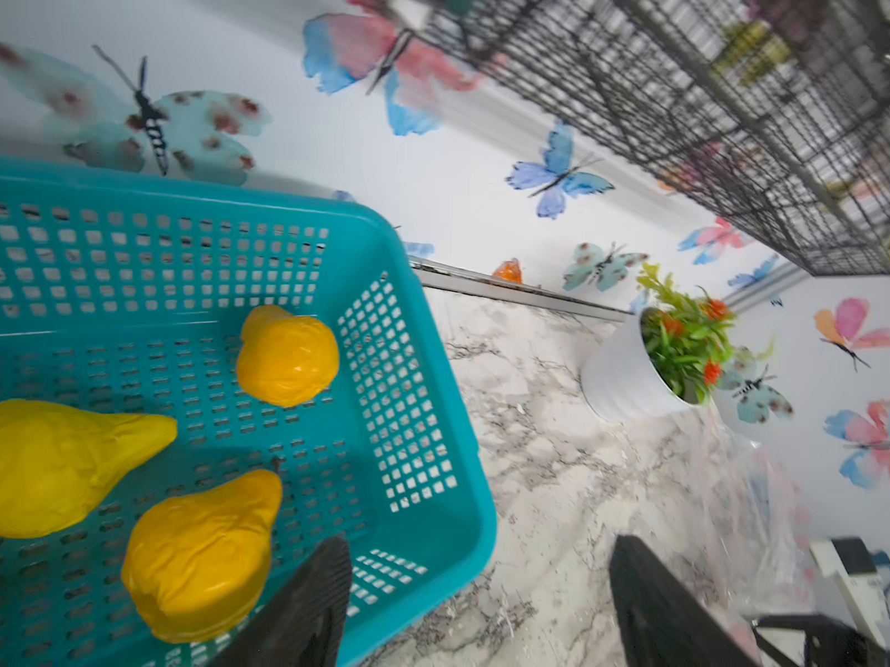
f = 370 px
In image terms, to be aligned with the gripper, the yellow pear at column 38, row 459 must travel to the right.
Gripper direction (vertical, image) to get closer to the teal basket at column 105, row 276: up.
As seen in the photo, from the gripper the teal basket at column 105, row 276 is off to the left.
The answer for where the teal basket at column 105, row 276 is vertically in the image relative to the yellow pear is up.
